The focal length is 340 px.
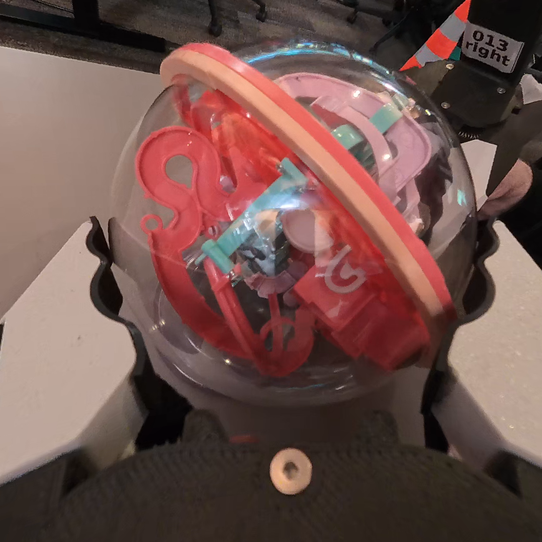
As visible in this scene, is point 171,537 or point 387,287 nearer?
point 171,537

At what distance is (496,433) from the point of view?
0.058 meters

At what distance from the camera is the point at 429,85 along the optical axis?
222 millimetres

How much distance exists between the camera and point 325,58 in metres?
0.115

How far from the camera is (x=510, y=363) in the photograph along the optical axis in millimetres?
68

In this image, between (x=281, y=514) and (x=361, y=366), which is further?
(x=361, y=366)

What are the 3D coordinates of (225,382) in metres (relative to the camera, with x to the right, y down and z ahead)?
(-0.016, 0.039, 0.127)

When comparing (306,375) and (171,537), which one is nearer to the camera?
(171,537)

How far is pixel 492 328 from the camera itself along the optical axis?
0.075 metres

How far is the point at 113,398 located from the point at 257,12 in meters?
2.274

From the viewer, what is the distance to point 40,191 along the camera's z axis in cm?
23.5

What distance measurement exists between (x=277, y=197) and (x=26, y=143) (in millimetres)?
243

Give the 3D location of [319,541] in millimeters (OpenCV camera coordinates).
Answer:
(7, 34, 46)

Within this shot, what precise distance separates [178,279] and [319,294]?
4.4cm

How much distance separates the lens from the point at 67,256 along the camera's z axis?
0.339ft

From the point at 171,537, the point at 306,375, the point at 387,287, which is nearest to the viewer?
the point at 171,537

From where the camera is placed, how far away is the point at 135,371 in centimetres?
7.2

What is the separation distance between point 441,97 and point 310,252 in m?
0.198

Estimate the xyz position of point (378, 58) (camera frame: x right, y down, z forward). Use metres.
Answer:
(0.687, -1.359, 1.963)

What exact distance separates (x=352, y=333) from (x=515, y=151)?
187 mm

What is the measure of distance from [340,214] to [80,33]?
1.639m

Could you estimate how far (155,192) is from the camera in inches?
4.24

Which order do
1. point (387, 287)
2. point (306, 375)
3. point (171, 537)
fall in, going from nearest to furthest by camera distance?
point (171, 537), point (387, 287), point (306, 375)
